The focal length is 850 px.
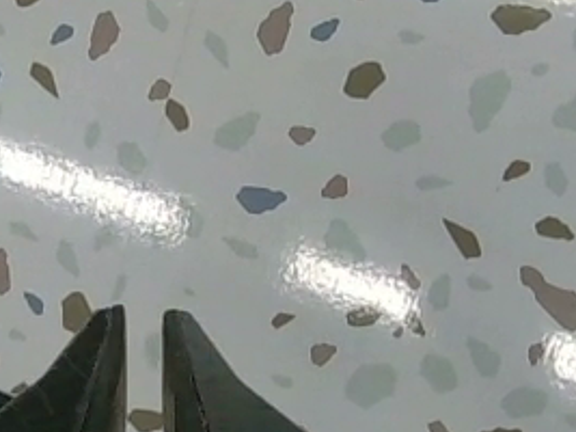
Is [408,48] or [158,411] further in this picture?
[158,411]

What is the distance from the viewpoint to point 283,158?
339mm

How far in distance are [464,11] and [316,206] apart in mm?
89

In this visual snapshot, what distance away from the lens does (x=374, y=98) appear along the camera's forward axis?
33.0 cm

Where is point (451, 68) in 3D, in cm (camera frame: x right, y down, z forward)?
(5.8, -5.4, 32.4)

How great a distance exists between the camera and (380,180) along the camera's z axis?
33.3 cm

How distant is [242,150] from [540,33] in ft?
0.38

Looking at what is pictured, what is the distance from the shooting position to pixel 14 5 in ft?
1.15

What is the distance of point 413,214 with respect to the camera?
13.09 inches

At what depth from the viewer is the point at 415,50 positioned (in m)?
0.33

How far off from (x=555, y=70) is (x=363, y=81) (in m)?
0.07

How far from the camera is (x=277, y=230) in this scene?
343mm

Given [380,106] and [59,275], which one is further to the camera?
[59,275]

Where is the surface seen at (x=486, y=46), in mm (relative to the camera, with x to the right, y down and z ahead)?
(70, -61, 321)

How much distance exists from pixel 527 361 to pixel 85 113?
0.655ft

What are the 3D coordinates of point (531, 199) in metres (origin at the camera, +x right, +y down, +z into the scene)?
(0.086, -0.006, 0.324)

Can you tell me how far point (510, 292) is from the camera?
330 millimetres

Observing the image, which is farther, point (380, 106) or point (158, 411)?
point (158, 411)

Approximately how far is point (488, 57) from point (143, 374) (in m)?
0.19

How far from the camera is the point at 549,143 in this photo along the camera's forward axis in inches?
12.63

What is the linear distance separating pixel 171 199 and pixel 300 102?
0.217 ft
